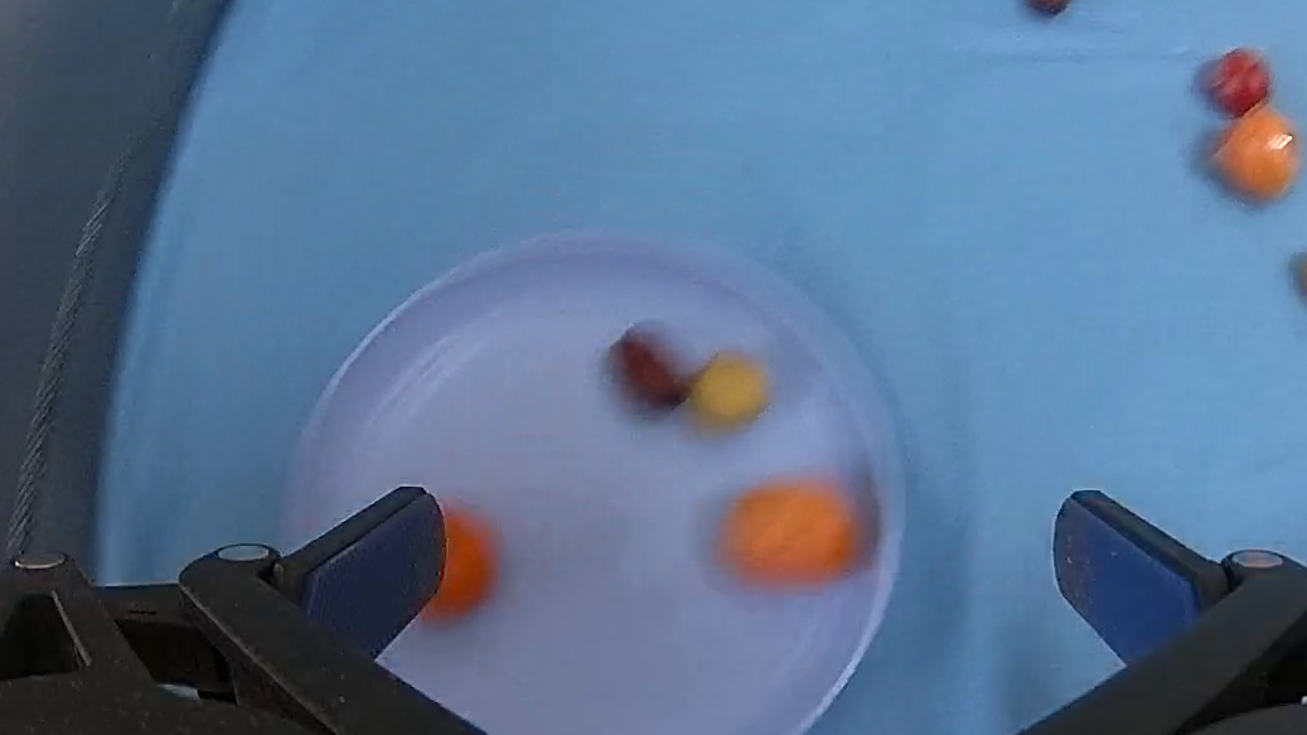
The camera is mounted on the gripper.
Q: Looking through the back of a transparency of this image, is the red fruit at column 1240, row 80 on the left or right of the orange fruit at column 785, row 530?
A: left
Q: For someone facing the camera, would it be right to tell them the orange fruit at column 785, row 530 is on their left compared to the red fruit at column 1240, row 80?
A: no
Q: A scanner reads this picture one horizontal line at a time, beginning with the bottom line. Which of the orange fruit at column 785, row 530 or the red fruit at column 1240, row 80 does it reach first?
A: the orange fruit
